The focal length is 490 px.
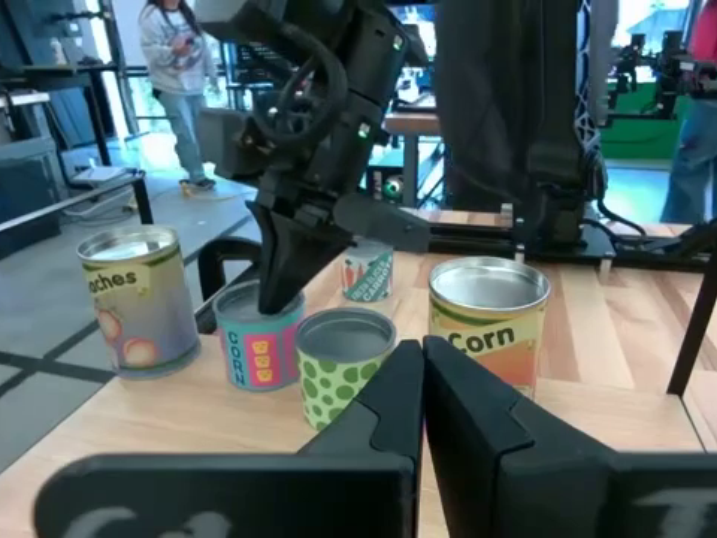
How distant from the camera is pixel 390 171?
2.63 meters

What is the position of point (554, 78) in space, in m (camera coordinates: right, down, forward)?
(0.215, -0.209, 0.523)

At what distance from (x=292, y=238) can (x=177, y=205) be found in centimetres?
341.5

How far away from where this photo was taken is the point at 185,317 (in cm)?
36.7

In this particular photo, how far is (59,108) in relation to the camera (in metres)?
3.58

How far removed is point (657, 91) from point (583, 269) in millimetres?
1594

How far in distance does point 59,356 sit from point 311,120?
198.7 cm

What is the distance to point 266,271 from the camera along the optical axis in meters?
0.34

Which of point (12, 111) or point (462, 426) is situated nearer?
point (462, 426)

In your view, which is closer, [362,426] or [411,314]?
[362,426]

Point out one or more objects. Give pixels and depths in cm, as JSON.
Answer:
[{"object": "cans", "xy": [478, 332], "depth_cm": 25.5}, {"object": "green dotted can", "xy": [345, 371], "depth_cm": 28.1}, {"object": "teal can", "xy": [250, 354], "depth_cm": 33.3}]

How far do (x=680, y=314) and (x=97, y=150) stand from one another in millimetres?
4200

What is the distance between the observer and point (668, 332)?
0.48m

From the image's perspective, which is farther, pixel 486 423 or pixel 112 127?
pixel 112 127

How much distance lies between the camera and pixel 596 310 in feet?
1.71

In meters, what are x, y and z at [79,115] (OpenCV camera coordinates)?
(-2.107, -1.159, 3.715)

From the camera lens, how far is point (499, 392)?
76mm

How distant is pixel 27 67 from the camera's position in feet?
10.84
